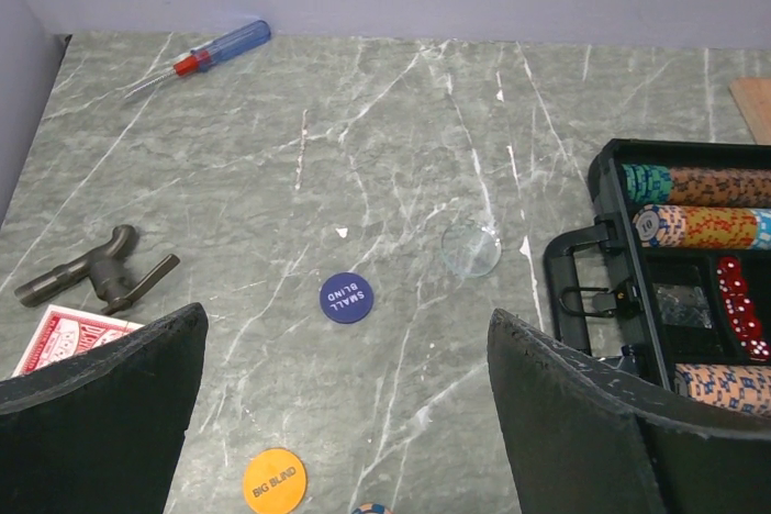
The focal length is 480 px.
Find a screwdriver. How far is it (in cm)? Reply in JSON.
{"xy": [222, 48], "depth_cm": 53.9}
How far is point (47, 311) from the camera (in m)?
0.398
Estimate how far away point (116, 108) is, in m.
0.512
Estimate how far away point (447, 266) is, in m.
0.446
